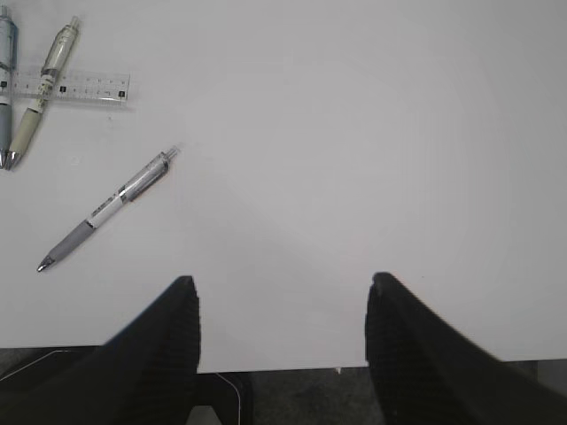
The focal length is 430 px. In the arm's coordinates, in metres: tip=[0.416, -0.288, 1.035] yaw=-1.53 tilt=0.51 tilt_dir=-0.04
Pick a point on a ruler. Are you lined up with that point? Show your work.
Ruler: pixel (77, 86)
Where the gripper would land: (262, 247)
Gap right in the picture ≈ -0.162 m
Gap up in the picture ≈ 0.145 m
Picture right, in the arm's axes = (cos(yaw), sin(yaw)) = (cos(-1.53), sin(-1.53)) = (0.041, -0.999)
Picture up, in the arm's axes = (-sin(yaw), cos(yaw)) = (0.999, 0.041)
Move = gap right × picture right + gap up × picture up = -0.162 × (0.041, -0.999) + 0.145 × (0.999, 0.041) = (0.138, 0.168) m
Goal = tip + move = (0.416, -0.288) + (0.138, 0.168) = (0.554, -0.120) m
Distance to move = √(0.138² + 0.168²) = 0.217 m
Lined up (within 0.02 m)? 0.217 ≥ 0.02, so no
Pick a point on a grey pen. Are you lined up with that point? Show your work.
Grey pen: pixel (9, 30)
Where the gripper would land: (262, 247)
Gap right in the picture ≈ -0.221 m
Gap up in the picture ≈ 0.194 m
Picture right, in the arm's axes = (cos(yaw), sin(yaw)) = (cos(-1.53), sin(-1.53)) = (0.041, -0.999)
Picture up, in the arm's axes = (-sin(yaw), cos(yaw)) = (0.999, 0.041)
Move = gap right × picture right + gap up × picture up = -0.221 × (0.041, -0.999) + 0.194 × (0.999, 0.041) = (0.185, 0.229) m
Goal = tip + move = (0.416, -0.288) + (0.185, 0.229) = (0.601, -0.059) m
Distance to move = √(0.185² + 0.229²) = 0.294 m
Lined up (within 0.02 m)? 0.294 ≥ 0.02, so no
